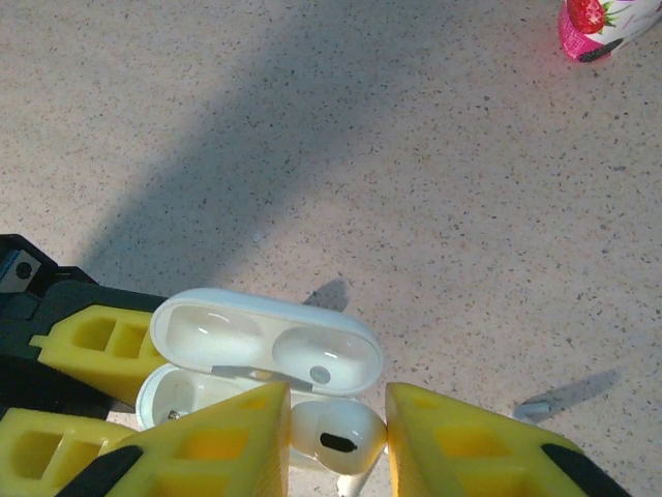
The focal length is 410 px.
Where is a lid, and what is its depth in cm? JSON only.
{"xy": [217, 331], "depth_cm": 10.5}
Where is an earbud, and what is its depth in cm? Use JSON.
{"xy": [341, 432], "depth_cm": 8.6}
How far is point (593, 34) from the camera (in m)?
0.267
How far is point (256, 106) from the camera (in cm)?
37.1
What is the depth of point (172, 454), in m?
0.063
